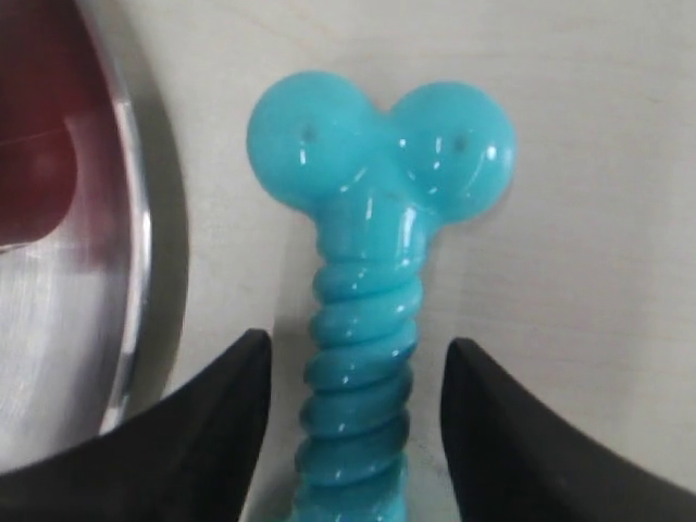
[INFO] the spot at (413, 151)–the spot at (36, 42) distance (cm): 9.1
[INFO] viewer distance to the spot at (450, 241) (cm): 14.1
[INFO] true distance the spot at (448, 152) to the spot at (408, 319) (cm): 3.8
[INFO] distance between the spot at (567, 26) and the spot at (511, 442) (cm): 11.1
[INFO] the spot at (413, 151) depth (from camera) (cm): 11.7
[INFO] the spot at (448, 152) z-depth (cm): 11.7
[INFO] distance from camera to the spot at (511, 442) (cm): 7.8
